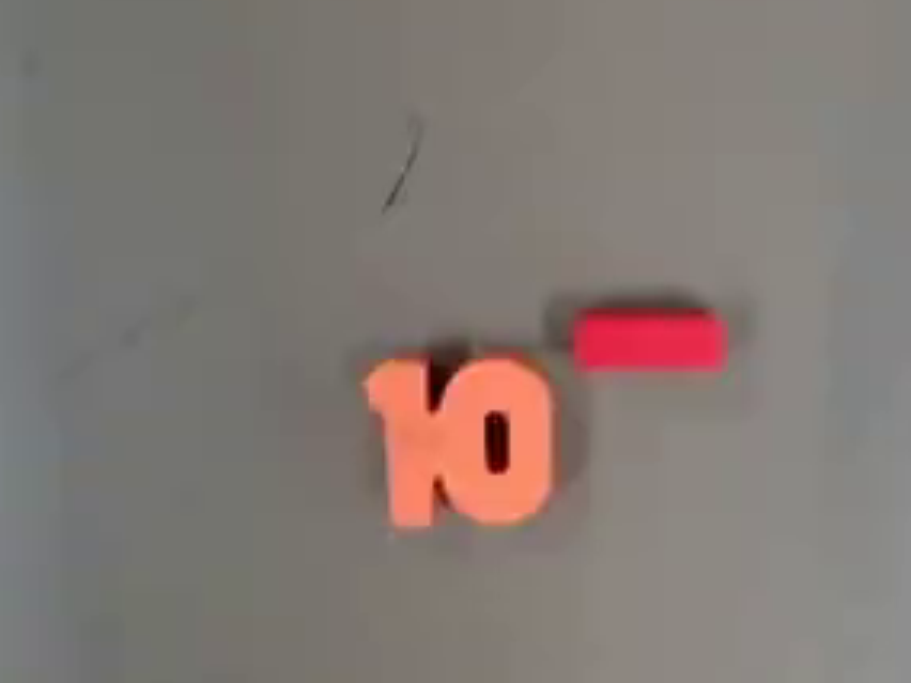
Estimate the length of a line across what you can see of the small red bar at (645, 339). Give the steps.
Actual span ≈ 3.2 cm
Edges: (575, 339), (726, 339)
Span in the image = 726 − 575 = 151 px
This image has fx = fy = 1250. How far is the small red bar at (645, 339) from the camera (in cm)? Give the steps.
Distance from the camera = focal length × actual span / span in the image = 1250 × 3.2 / 151 = 26.5 cm
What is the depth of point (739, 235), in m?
0.269
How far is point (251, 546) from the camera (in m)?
0.288
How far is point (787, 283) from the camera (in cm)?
27.1
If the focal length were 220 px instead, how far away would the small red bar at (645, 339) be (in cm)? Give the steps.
Distance from the camera = focal length × actual span / span in the image = 220 × 3.2 / 151 = 4.7 cm
